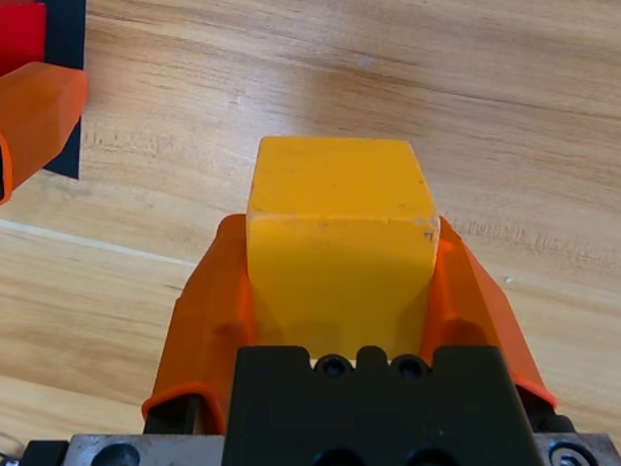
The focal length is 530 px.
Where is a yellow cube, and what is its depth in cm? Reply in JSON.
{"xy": [343, 224], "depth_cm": 10.8}
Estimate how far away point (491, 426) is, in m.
0.070
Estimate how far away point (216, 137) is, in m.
0.208
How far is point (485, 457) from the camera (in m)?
0.066
